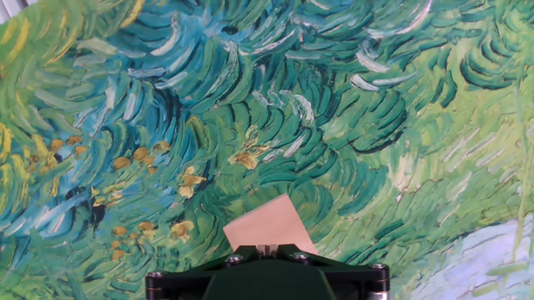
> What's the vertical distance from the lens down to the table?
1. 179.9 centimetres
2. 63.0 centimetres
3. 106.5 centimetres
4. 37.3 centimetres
4. 37.3 centimetres
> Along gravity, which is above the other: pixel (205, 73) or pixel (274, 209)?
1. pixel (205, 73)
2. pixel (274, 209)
2. pixel (274, 209)
